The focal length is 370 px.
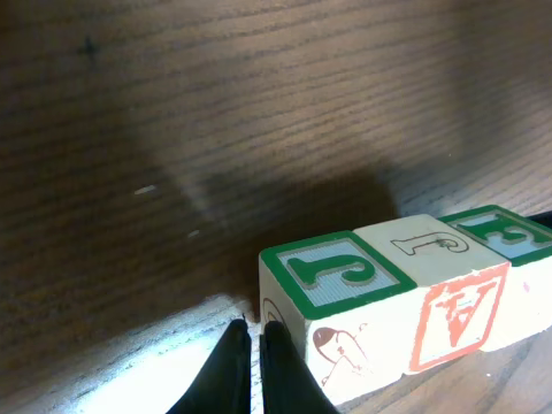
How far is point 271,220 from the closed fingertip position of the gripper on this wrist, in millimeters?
36

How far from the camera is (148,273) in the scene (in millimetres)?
98

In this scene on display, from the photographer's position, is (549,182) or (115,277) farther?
(549,182)

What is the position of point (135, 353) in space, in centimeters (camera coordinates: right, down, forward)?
(-3.8, 4.0, 9.9)

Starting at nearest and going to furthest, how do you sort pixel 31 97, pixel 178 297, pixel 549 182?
pixel 31 97 → pixel 178 297 → pixel 549 182

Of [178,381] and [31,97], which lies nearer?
[31,97]

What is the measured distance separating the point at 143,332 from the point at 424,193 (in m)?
0.111

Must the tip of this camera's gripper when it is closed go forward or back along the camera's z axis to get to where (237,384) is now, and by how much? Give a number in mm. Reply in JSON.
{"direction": "back", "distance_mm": 29}

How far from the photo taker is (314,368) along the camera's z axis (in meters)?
0.086

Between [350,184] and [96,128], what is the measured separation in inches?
3.14

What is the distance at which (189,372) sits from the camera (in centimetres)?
10.7

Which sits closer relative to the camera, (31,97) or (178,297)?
(31,97)

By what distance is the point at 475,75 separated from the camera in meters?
0.152

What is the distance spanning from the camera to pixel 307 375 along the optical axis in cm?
6.6

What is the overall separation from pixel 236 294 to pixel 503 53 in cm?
14.7

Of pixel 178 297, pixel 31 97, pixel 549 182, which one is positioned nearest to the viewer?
pixel 31 97

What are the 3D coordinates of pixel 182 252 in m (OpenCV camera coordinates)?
(-0.026, 0.013, 0.102)

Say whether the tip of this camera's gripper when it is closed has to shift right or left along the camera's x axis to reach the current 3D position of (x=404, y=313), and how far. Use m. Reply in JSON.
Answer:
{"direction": "right", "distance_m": 0.036}

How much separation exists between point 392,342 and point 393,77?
0.088 meters

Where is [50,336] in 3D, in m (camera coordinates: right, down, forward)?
(-0.055, 0.032, 0.088)

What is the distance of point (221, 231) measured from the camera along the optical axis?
0.350 feet

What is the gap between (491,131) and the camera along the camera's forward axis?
0.162m

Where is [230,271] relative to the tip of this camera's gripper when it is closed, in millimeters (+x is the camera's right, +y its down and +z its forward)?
(-8, -15, 15)

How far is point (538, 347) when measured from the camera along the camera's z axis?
0.204m

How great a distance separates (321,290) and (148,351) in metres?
0.051

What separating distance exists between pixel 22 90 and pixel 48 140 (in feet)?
0.039

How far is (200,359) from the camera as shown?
0.108 meters
